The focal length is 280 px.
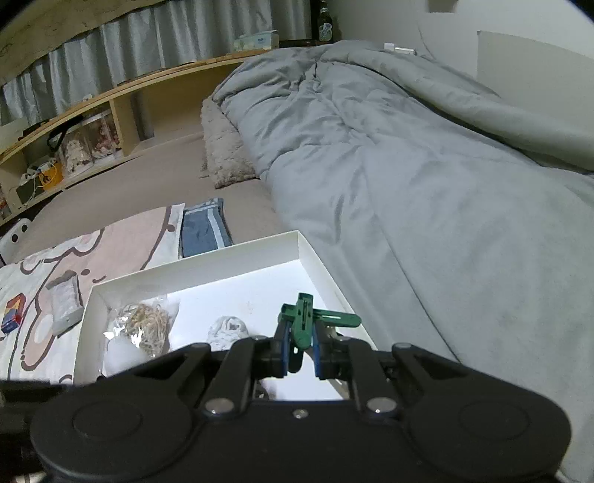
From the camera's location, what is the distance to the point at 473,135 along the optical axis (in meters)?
0.382

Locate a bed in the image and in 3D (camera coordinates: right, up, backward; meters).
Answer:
(156, 175), at (-0.460, 0.259, -0.750)

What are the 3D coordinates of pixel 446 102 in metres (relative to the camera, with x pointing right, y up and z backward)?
(0.267, 0.291, -0.408)

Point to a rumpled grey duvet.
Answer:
(390,149)

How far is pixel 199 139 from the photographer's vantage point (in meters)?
0.912

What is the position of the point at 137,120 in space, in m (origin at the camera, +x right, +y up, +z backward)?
(-0.769, 0.638, -0.994)

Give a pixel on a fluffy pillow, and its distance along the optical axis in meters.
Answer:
(227, 156), 0.644 meters

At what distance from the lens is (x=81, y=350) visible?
0.232 metres

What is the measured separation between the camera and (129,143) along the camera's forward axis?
0.893 m

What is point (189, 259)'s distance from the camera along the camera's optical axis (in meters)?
0.345

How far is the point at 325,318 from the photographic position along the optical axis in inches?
5.29

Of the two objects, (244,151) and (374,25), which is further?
(374,25)

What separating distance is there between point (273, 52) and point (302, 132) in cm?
37.7

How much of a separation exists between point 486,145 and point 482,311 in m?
0.293

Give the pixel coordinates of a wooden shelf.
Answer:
(123, 97)

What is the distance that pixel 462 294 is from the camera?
0.188 metres

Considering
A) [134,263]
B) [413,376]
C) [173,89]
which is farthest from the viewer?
[173,89]

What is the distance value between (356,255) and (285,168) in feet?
0.774

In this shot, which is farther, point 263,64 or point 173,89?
point 173,89

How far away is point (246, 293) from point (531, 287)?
31.9 centimetres

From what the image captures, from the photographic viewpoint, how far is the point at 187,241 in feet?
1.454
